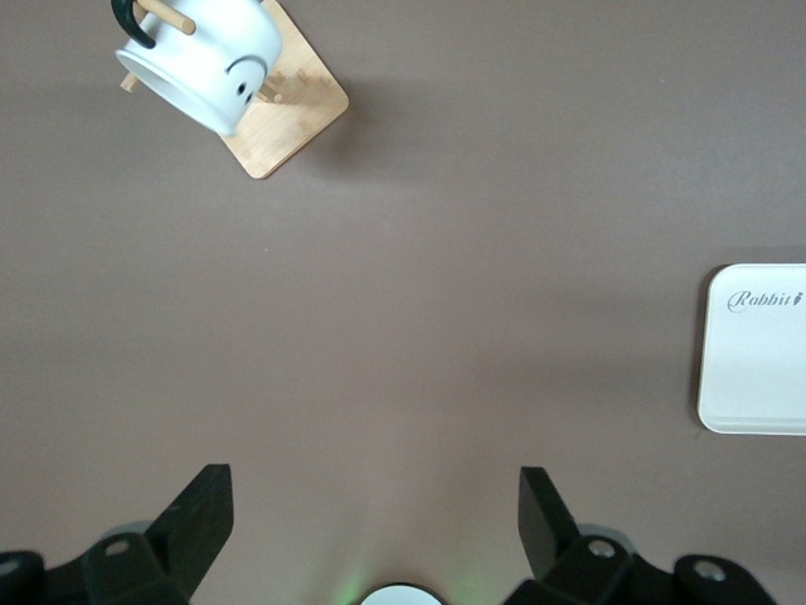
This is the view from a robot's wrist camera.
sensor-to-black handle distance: 32.0 centimeters
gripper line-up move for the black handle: left by 16.4 centimeters, then up by 22.6 centimeters
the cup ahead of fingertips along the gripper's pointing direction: 19.3 centimeters
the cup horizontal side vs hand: left
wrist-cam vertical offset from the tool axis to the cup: up by 21.0 centimeters
